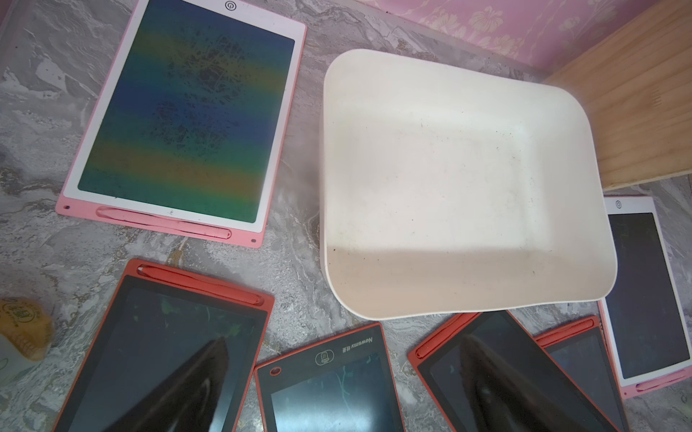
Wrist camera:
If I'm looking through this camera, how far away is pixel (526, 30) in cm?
39.5 centimetres
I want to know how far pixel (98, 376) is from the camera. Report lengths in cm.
21.6 centimetres
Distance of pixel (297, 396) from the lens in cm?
25.2 centimetres
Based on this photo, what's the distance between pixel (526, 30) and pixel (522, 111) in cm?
14.6 centimetres
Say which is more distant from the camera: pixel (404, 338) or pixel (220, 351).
pixel (404, 338)
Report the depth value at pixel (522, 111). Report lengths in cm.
36.1 centimetres
